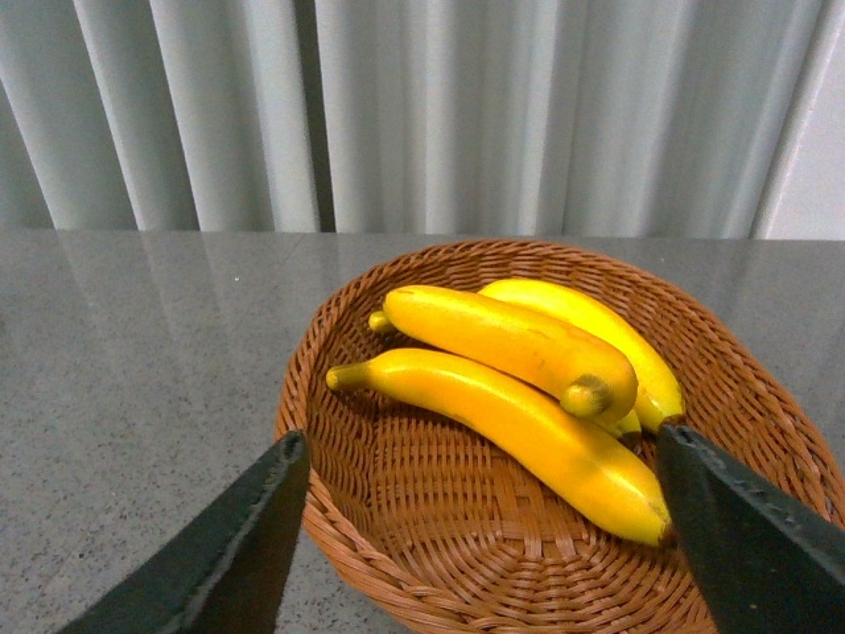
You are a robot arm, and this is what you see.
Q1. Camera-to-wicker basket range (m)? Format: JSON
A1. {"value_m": 0.265}

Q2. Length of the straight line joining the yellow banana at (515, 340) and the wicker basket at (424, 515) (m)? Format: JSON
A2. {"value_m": 0.107}

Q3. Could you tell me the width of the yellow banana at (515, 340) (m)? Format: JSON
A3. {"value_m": 0.039}

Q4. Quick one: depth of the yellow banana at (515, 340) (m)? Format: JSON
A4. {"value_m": 0.299}

